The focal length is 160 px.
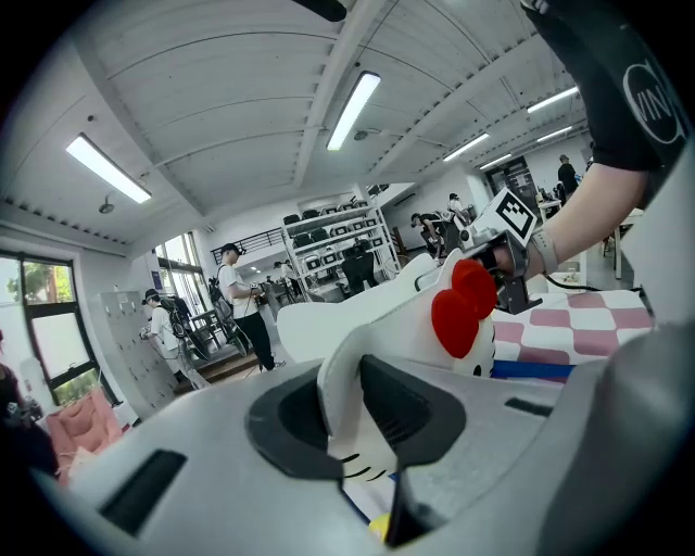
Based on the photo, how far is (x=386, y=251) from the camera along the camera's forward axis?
12.198ft

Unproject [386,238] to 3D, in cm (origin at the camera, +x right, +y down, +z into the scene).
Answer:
(84.6, -87.8, 364.6)

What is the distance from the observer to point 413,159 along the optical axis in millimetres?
3588

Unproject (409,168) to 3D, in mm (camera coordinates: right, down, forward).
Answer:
(1801, -3198, 4179)

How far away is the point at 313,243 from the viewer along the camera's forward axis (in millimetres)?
2841

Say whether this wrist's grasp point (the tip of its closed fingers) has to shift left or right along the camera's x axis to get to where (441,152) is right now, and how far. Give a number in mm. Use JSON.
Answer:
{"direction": "right", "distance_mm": 2490}

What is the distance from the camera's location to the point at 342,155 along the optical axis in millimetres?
2744

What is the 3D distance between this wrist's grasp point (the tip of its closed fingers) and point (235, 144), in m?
2.704

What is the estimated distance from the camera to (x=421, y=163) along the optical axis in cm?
395.5

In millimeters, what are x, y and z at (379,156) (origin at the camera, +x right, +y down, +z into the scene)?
(681, -2686, 3161)

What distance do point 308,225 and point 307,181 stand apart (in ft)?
3.882

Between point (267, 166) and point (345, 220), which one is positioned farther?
point (345, 220)

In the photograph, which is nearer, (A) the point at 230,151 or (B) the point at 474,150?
(A) the point at 230,151

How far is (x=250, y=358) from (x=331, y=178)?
13.180 ft

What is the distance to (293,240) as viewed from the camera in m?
2.745

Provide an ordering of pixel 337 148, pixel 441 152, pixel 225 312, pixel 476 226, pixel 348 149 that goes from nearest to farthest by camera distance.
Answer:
pixel 476 226
pixel 225 312
pixel 337 148
pixel 348 149
pixel 441 152

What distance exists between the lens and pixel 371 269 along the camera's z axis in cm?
245.2

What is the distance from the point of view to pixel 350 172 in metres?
3.505

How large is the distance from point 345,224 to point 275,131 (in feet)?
6.491

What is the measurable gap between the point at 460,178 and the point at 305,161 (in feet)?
16.679

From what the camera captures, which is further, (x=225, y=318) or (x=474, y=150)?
(x=474, y=150)

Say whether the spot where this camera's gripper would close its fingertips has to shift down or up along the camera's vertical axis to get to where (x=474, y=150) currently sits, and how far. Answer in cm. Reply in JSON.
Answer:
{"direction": "up", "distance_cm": 387.6}

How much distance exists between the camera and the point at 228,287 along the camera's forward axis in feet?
4.822

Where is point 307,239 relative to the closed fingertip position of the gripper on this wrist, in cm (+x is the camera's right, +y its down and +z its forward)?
(-74.1, -71.6, 271.7)

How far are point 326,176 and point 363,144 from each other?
43.74 inches

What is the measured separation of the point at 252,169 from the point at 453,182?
5847 mm

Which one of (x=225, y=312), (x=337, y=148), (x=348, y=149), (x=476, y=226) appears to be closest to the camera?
(x=476, y=226)
